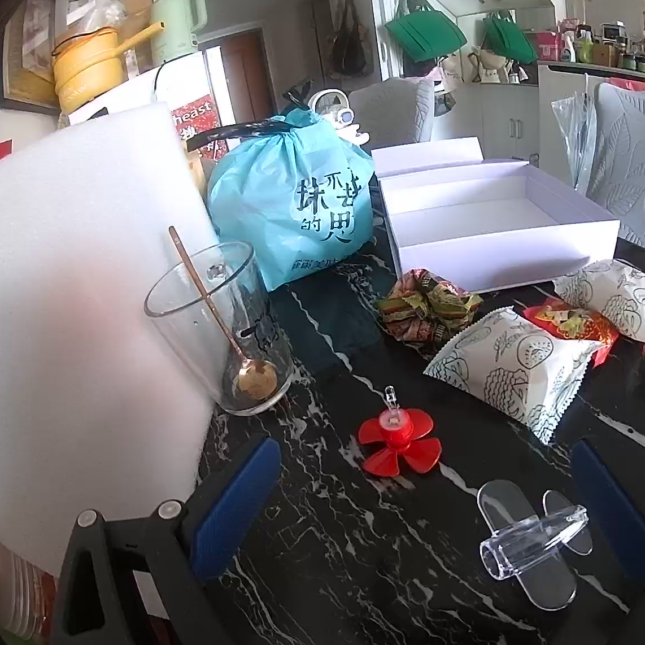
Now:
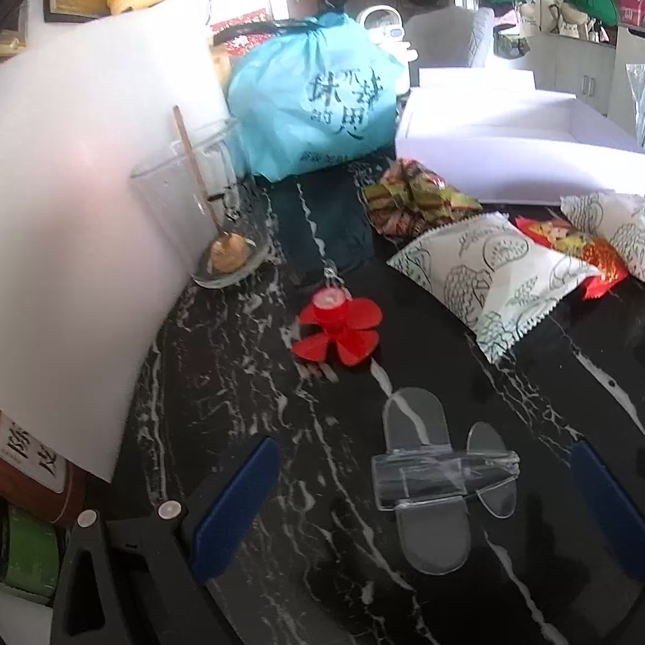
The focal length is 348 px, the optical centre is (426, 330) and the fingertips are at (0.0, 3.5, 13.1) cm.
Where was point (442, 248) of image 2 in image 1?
[478, 356]
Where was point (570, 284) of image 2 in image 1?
[584, 362]
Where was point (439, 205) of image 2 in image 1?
[463, 315]
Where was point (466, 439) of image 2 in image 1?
[543, 507]
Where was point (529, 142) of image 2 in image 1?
[515, 232]
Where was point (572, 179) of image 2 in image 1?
[553, 257]
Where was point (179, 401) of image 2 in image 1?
[256, 536]
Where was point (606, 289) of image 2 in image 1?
[607, 353]
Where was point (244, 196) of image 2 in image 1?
[270, 324]
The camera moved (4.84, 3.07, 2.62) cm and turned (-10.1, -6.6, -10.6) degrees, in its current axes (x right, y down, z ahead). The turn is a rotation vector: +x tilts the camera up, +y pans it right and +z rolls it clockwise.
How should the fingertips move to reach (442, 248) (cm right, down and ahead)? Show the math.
In image 1: (478, 356)
Lens distortion: small
With the camera's turn undone = (478, 356) rotated by (10.1, 6.6, 10.6) degrees = (520, 308)
Parallax in x = 520 - 442 = 78 px
Pixels from centre = 520 - 426 = 94 px
Depth = (focal length * move right - pixels from centre * move ahead) / parallax = (348 * 4.84 - 94 * 2.62) / 78 = (1684.32 - 246.28) / 78 = 1438.04 / 78 = 18.4 cm
Right of the camera = (x - centre x) * depth / focal length = (442 - 426) * 18.4 / 348 = 0.8 cm
Down from the camera = (y - centre y) * depth / focal length = (248 - 330) * 18.4 / 348 = -4.3 cm
From the fingertips = (right, down, depth) - fingertips = (0.8, -4.3, 18.4) - (0.0, 3.5, 13.1) = (0.8, -7.8, 5.3) cm
Would the fingertips close on that exact spot? no
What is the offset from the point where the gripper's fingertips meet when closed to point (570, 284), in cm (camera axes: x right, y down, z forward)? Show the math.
In image 1: (584, 362)
Lens distortion: too large to triangulate
Estimated depth ≈ 17.4 cm
Right of the camera ≈ 7.7 cm
Down from the camera ≈ -2.5 cm
From the fingertips = (right, down, depth) - fingertips = (7.7, -2.5, 17.4) - (0.0, 3.5, 13.1) = (7.7, -6.0, 4.3) cm
Would the fingertips close on that exact spot? no
